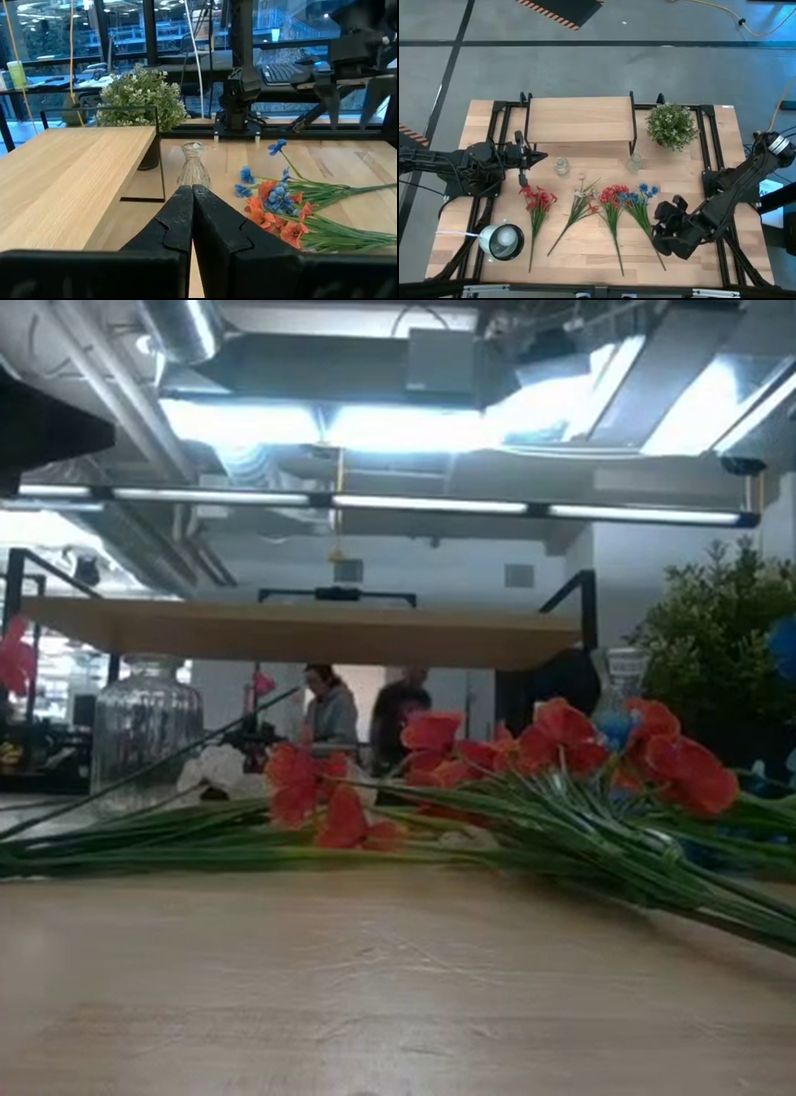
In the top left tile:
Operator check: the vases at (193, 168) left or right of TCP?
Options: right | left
right
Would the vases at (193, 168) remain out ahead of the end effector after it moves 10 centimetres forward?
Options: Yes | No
Yes
